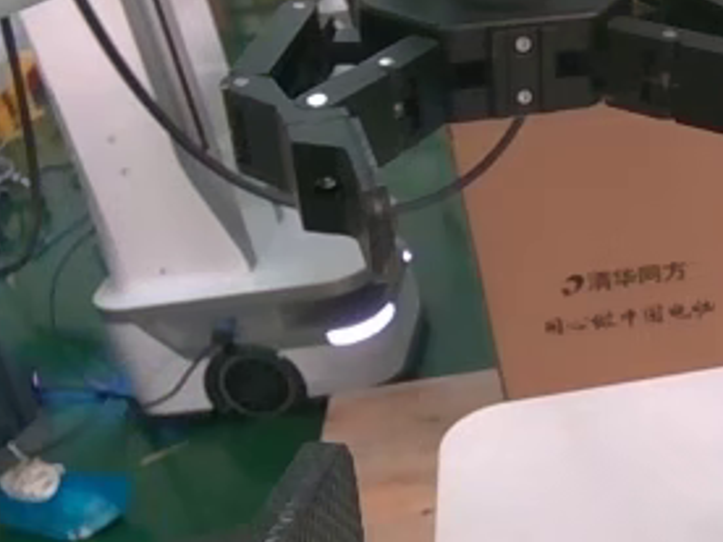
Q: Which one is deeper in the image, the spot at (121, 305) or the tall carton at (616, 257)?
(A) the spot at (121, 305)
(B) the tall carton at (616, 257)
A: A
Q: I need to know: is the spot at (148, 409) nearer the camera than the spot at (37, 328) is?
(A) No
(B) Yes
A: B
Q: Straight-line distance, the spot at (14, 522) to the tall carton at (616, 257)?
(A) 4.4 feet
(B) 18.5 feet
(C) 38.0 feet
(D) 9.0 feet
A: A
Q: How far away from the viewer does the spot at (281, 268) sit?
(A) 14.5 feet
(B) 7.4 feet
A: B
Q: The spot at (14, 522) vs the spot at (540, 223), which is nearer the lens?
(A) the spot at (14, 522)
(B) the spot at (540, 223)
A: B
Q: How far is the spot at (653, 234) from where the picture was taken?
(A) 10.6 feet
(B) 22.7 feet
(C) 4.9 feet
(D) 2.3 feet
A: C
